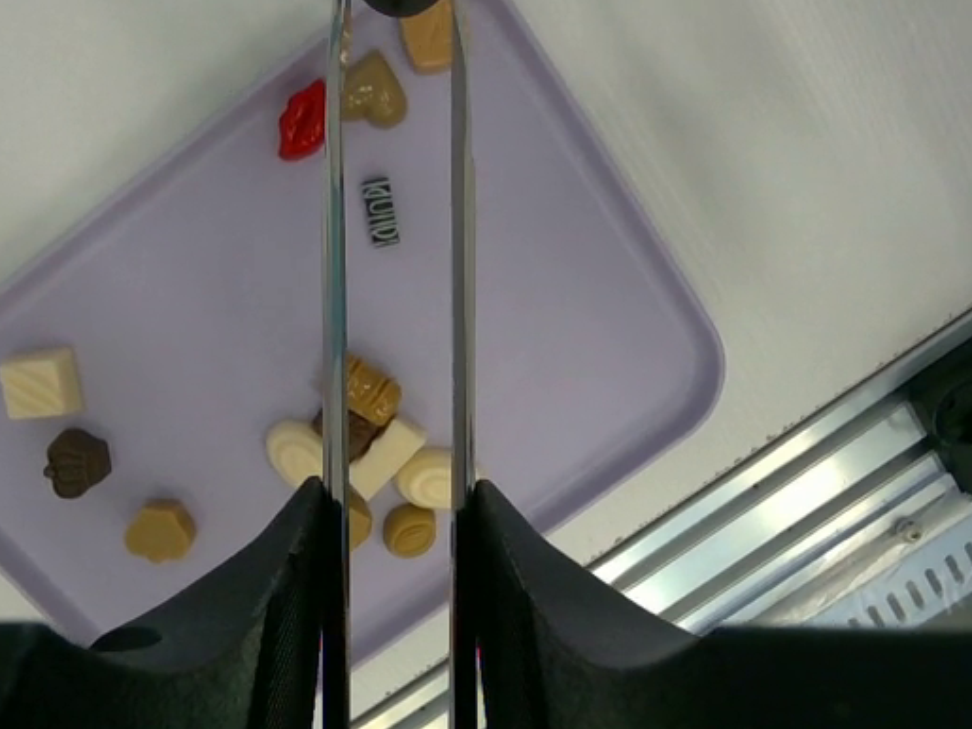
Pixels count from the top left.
Which way should a virtual pan shift the view, left or right, so that the lilac tray seen at (184, 295) drifts toward the centre?
A: left
B: right
A
Taking the gripper as zero, is the cream cube seen at (42, 388)'s sideways error toward the camera's left or right?
A: left
B: right
A
Which way, right or left, should you tell someone standing behind the camera and facing the same way to turn so the lilac tray seen at (184, 295) is straight ahead?
A: left
B: right
A
